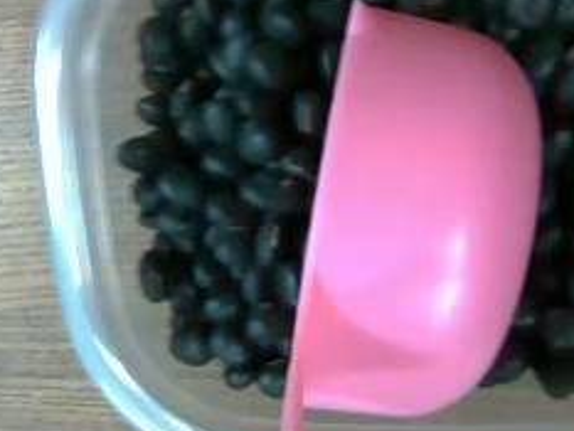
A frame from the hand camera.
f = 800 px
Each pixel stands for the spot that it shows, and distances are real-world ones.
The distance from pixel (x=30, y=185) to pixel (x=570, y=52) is 15.1 centimeters.
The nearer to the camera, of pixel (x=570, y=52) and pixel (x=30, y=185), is pixel (x=570, y=52).
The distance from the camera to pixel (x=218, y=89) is 16.5 centimeters.
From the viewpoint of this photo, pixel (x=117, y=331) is 15.8 centimeters away.
